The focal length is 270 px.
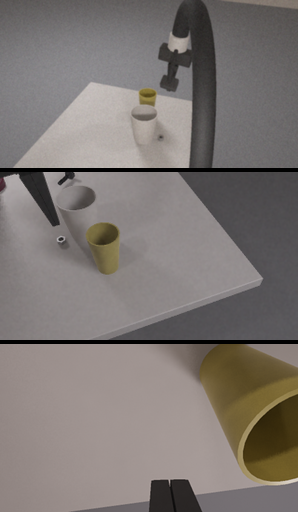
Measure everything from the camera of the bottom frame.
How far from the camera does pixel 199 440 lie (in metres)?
0.273

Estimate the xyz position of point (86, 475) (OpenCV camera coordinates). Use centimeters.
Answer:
(-6.4, 4.9, 27.7)

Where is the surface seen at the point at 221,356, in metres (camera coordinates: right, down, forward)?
(0.053, -0.052, 0.202)

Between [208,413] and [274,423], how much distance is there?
0.222ft

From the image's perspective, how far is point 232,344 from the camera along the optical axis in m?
0.212

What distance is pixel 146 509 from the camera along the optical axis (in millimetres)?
1410

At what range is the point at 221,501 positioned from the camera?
4.785 ft

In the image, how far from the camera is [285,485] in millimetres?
1460

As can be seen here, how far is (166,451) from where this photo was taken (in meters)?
0.274

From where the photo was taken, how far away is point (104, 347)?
0.683ft

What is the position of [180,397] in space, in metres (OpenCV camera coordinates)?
(0.027, -0.027, 0.242)

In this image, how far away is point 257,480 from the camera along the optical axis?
16.3 centimetres

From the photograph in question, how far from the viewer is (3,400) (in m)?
0.219

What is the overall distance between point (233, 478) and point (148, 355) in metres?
0.178
